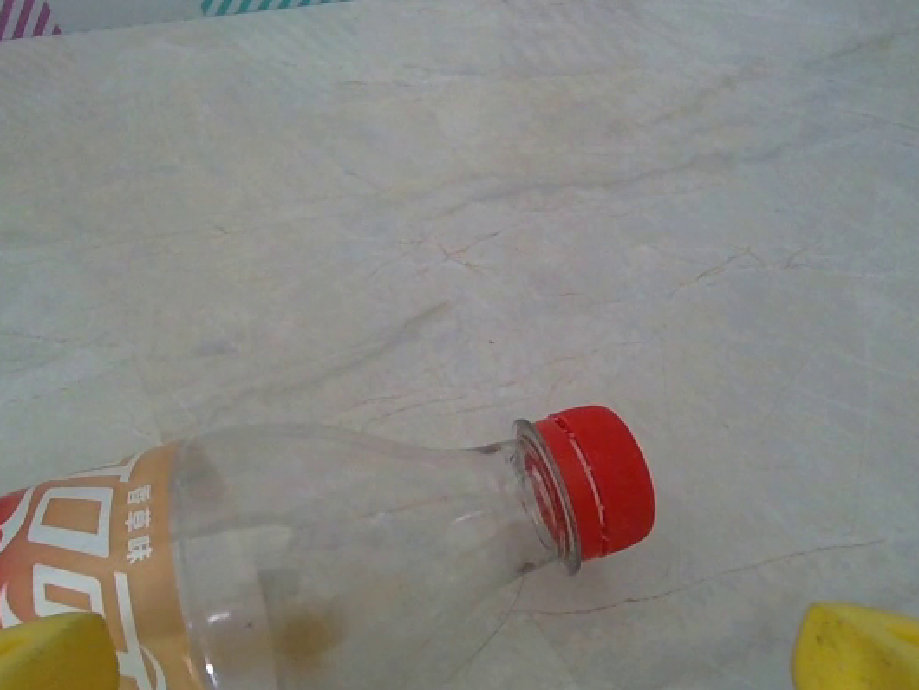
If this image were projected onto a thin screen and watched from in front of the screen, would the red cap at <593, 446> appear to the right or left of the pink-labelled bottle at <219, 576>?

Right.

Sweeping your eyes left to right across the picture, which one do you see second, the red cap at <593, 446> or the pink-labelled bottle at <219, 576>?

The red cap.

If you slide a card upward over the picture from the bottom, which of the pink-labelled bottle at <219, 576> or the red cap at <593, 446> disappears sooner?

The pink-labelled bottle.

